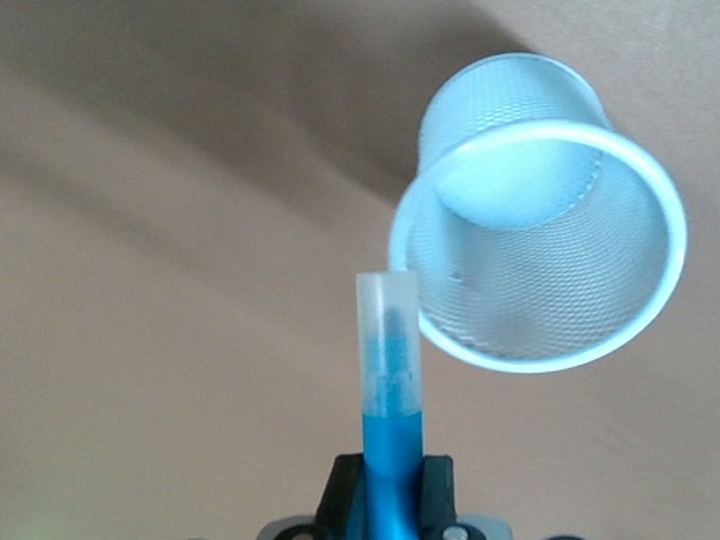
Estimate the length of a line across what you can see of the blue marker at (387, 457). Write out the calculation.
Real size ~ 1.4 cm
Endpoints: (365, 458), (422, 456)
Size in the image = sqrt((422 - 365)**2 + (458 - 456)**2) = 57 px
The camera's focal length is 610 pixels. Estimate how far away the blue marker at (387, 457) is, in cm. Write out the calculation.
Depth = focal length * real size / size in the image = 610 * 1.4 / 57 = 15.0 cm
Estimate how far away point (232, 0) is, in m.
0.23
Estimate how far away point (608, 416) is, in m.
0.35
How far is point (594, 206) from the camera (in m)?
0.25
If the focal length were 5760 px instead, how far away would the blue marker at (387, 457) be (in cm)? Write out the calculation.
Depth = focal length * real size / size in the image = 5760 * 1.4 / 57 = 141.5 cm
